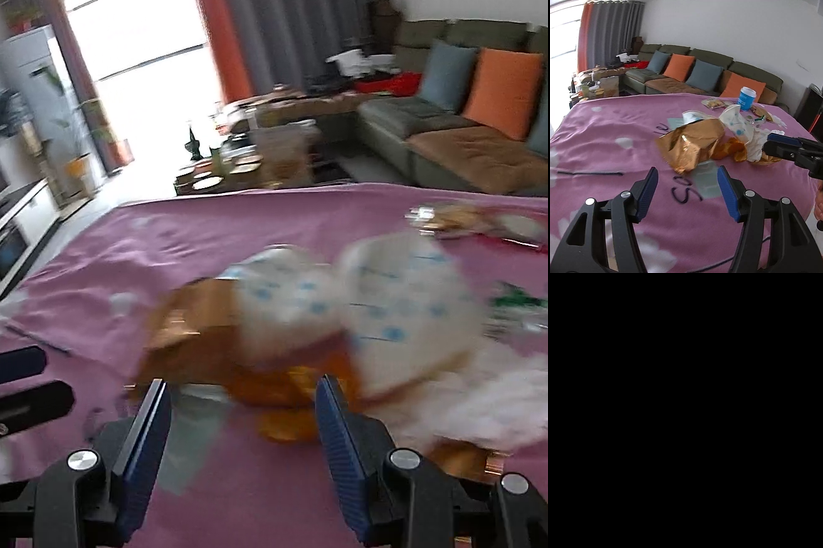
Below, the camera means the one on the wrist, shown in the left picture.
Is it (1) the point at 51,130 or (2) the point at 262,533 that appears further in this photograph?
(1) the point at 51,130

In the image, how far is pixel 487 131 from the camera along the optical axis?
1.426m

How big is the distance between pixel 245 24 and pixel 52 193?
232.8cm

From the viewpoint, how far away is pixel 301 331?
204 millimetres

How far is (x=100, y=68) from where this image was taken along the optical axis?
3251 mm

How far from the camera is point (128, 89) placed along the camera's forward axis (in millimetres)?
3443

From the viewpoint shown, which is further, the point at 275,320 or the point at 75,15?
the point at 75,15

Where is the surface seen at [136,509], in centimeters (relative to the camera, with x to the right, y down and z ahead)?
(-2.9, 5.1, 6.8)

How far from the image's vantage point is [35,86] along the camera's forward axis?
2616 millimetres

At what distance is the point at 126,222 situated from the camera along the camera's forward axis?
1.473 ft

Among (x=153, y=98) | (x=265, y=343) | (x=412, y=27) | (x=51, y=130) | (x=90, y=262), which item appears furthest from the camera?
(x=153, y=98)

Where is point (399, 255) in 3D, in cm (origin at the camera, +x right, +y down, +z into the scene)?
(6.6, -1.0, 19.6)

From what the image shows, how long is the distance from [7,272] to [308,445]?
2.409 metres

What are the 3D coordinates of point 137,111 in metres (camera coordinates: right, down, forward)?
(-1.391, -1.724, 3.581)

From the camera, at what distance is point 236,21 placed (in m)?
3.026

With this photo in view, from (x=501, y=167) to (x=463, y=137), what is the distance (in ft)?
1.246

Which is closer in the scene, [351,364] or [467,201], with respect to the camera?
[351,364]

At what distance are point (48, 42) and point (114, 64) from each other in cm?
82.2

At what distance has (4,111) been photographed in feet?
7.811

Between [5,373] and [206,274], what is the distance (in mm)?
181

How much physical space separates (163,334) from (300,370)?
79 millimetres

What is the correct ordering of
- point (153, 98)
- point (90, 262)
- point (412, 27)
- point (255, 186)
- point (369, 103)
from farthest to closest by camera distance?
point (153, 98)
point (412, 27)
point (369, 103)
point (255, 186)
point (90, 262)

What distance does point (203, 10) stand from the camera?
291.0 centimetres
